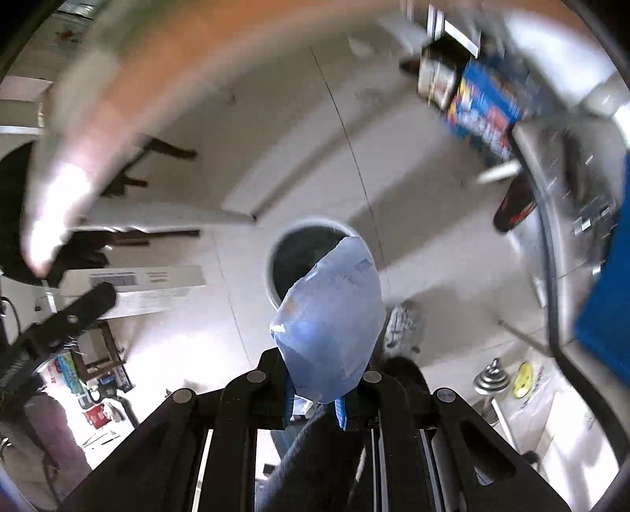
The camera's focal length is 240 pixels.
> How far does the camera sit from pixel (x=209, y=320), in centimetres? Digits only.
95.5
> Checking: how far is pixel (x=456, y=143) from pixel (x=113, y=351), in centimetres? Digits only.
232.0
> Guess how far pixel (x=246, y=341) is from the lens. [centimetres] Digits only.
90.9
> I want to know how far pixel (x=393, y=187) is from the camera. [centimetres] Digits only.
68.6
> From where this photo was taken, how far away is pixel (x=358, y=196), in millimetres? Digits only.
722
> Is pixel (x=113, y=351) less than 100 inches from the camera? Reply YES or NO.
YES.
